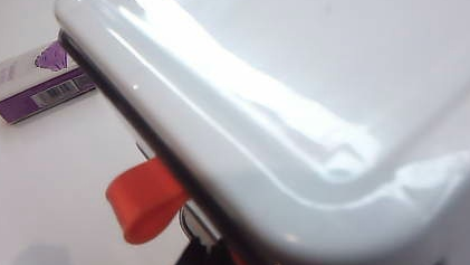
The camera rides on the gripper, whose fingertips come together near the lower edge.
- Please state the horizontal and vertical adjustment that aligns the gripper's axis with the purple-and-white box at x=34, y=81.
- 161 millimeters to the left; 127 millimeters down
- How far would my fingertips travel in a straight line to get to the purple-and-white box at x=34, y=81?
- 321 millimeters
